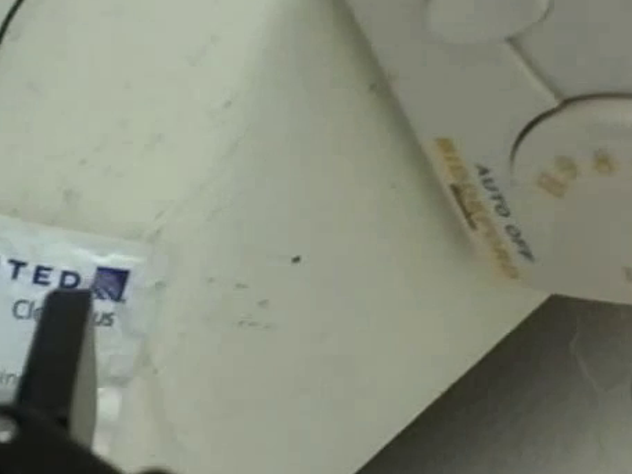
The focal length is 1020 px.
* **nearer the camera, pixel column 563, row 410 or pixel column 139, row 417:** pixel column 139, row 417
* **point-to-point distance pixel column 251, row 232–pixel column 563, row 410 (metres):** 0.123
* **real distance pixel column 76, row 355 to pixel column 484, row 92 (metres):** 0.121
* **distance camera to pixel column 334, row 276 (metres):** 0.266
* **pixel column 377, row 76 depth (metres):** 0.246
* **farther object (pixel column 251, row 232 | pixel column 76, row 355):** pixel column 251, row 232
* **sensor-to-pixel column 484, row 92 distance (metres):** 0.221
